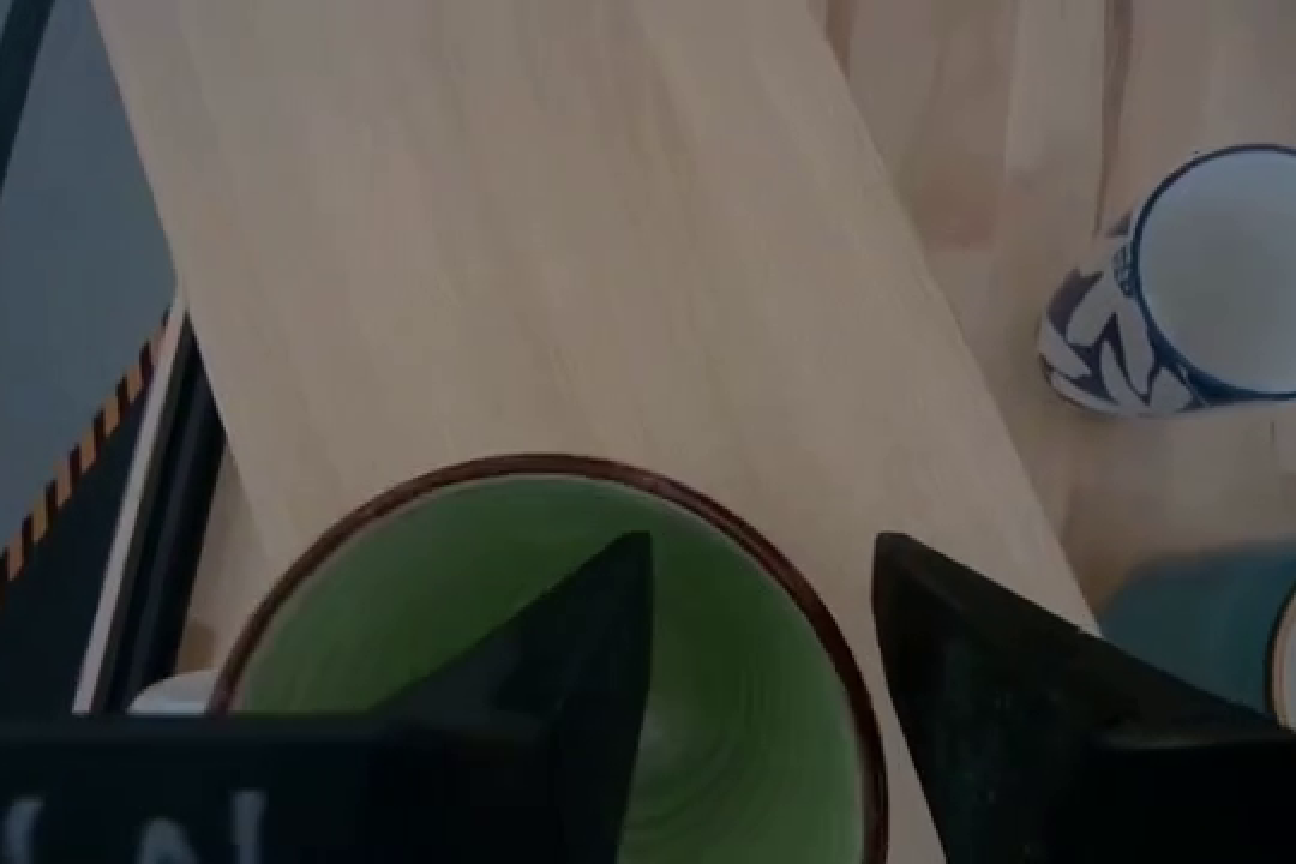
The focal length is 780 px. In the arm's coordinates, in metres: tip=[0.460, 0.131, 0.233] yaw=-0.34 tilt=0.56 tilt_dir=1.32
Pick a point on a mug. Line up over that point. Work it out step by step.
Mug: pixel (1225, 308)
Going straight down, the gripper lands at: (778, 574)
Gap right in the picture ≈ 0.150 m
Gap up in the picture ≈ 0.088 m
Picture right, in the arm's axes = (cos(yaw), sin(yaw)) = (cos(-0.34), sin(-0.34)) = (0.943, -0.333)
Picture up, in the arm's axes = (-sin(yaw), cos(yaw)) = (0.333, 0.943)
Move = gap right × picture right + gap up × picture up = 0.150 × (0.943, -0.333) + 0.088 × (0.333, 0.943) = (0.171, 0.033) m
New position = tip + move = (0.460, 0.131) + (0.171, 0.033) = (0.631, 0.164) m
Distance to move = √(0.171² + 0.033²) = 0.174 m
Lined up already (within 0.02 m)? 0.174 ≥ 0.02, so no
